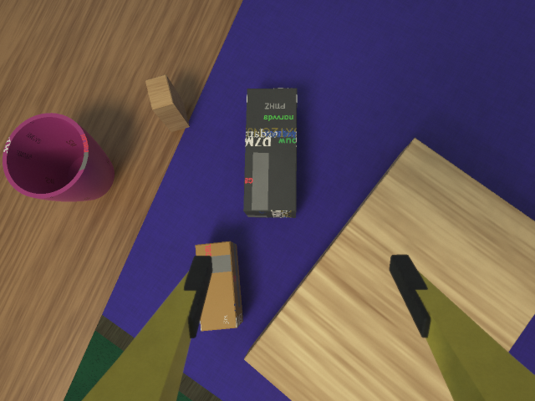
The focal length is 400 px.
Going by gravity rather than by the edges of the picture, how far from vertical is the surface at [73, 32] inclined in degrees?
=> Around 90°.
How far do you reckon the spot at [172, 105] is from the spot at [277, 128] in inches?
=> Around 3.8 inches.
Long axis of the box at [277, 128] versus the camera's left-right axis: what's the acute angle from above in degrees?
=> Around 89°.
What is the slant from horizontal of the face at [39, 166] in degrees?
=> Around 81°.
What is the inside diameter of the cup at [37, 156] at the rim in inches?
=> Around 2.6 inches.
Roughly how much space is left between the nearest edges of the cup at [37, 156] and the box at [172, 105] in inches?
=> Around 2.3 inches.
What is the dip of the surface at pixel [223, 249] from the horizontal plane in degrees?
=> Around 0°.
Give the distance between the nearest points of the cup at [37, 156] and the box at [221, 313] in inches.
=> Around 4.2 inches.
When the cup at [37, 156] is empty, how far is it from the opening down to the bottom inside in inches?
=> Around 2.9 inches.
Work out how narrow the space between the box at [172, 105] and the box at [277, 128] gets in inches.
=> Around 2.5 inches.
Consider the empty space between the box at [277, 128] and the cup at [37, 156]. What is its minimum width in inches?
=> Around 5.1 inches.
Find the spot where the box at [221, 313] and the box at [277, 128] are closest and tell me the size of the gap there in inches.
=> Around 1.1 inches.
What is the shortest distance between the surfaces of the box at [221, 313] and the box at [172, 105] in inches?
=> Around 4.9 inches.
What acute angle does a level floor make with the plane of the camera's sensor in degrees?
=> Around 11°.
